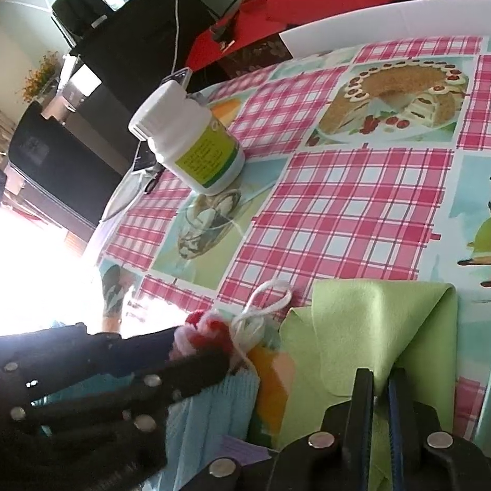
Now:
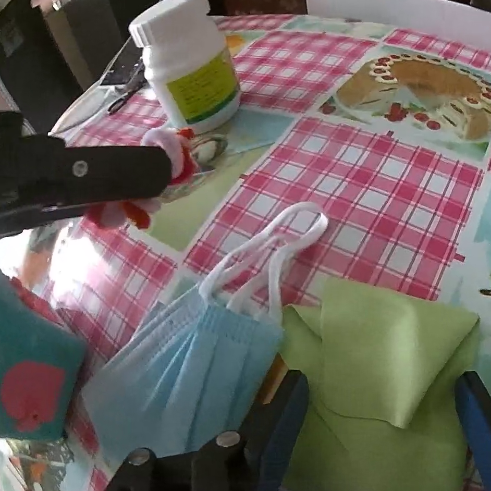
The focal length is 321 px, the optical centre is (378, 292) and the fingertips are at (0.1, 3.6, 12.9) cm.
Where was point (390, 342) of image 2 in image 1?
[364, 323]
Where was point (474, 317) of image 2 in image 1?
[444, 287]
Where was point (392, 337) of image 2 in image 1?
[365, 319]
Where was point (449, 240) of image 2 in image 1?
[424, 223]
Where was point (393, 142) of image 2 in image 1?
[368, 151]
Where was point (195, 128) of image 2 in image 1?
[211, 190]
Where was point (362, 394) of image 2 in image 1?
[349, 374]
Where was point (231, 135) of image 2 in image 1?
[242, 187]
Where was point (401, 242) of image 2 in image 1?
[380, 237]
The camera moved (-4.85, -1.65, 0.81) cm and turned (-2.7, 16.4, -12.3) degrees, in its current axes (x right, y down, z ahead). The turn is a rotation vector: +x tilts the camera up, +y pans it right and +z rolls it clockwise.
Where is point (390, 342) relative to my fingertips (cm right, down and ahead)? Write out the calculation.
In image 1: (364, 323)
Lens distortion: small
Corrected for the turn = (364, 323) rotated by (2.7, -16.4, 12.3) degrees = (264, 295)
Parallax in x = 264 − 390 = -126 px
Pixels from centre = 264 − 378 = -114 px
Depth = (focal length × move right − pixels from centre × move ahead) ÷ parallax = (321 × (-4.85) − (-114) × 0.81) ÷ (-126) = (-1556.85 − (-92.34)) ÷ (-126) = -1464.51 ÷ (-126) = 11.6 cm
Right of the camera = (x − centre x) × depth ÷ focal length = (390 − 378) × 11.6 ÷ 321 = 0.4 cm
Down from the camera = (y − centre y) × depth ÷ focal length = (342 − 292) × 11.6 ÷ 321 = 1.8 cm
Offset = (right, down, depth) − fingertips = (0.4, 1.8, 11.6) − (0.1, 3.6, 12.9) = (0.3, -1.8, -1.3) cm
If I closed now, would that point be between the fingertips? no
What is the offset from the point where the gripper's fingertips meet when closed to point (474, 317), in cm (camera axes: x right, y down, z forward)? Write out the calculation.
In image 1: (444, 287)
Lens distortion: small
Corrected for the turn = (444, 287) rotated by (2.7, -16.4, 12.3) degrees = (353, 276)
Parallax in x = 353 − 474 = -121 px
Pixels from centre = 353 − 378 = -25 px
Depth = (focal length × move right − pixels from centre × move ahead) ÷ parallax = (321 × (-4.85) − (-25) × 0.81) ÷ (-121) = (-1556.85 − (-20.25)) ÷ (-121) = -1536.6 ÷ (-121) = 12.7 cm
Right of the camera = (x − centre x) × depth ÷ focal length = (474 − 378) × 12.7 ÷ 321 = 3.8 cm
Down from the camera = (y − centre y) × depth ÷ focal length = (317 − 292) × 12.7 ÷ 321 = 1.0 cm
Offset = (right, down, depth) − fingertips = (3.8, 1.0, 12.7) − (0.1, 3.6, 12.9) = (3.7, -2.6, -0.2) cm
If I closed now, would that point be between the fingertips? no
